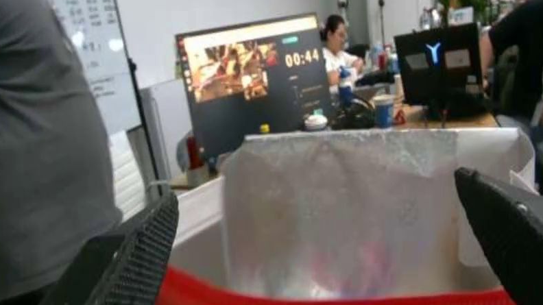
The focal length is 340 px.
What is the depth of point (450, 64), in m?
1.303
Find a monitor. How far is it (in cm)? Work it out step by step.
Pixel: (256, 77)
Edges: (188, 97), (325, 73)
Size in pixels = √((325 - 188)² + (97 - 73)²) = 139 px
Real size ≈ 57.8 cm
Distance = focal length × real size / size in pixels = 340 × 57.8 / 139 = 141.4 cm
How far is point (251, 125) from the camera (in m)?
1.316
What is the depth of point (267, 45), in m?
1.342
